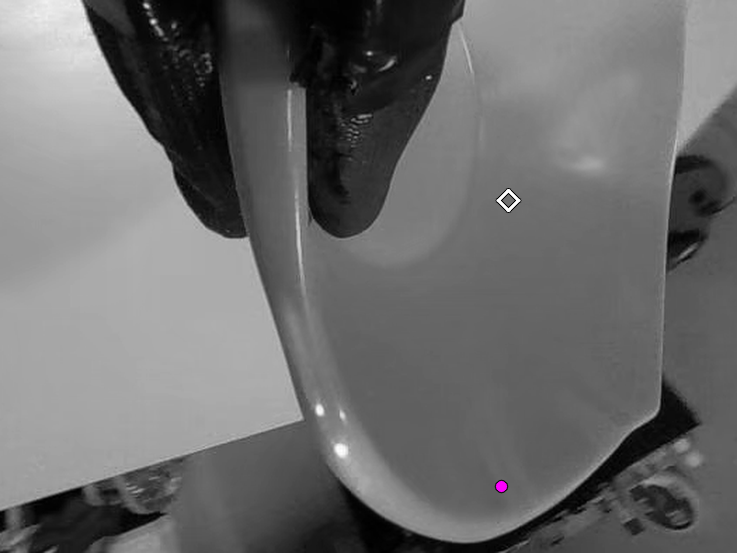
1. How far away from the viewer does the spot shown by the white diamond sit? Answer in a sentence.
The camera's distance to the spot shown by the white diamond comes out to 7.2 in.
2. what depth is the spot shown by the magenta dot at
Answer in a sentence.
The camera sees the spot shown by the magenta dot at a depth of 4.3 in.
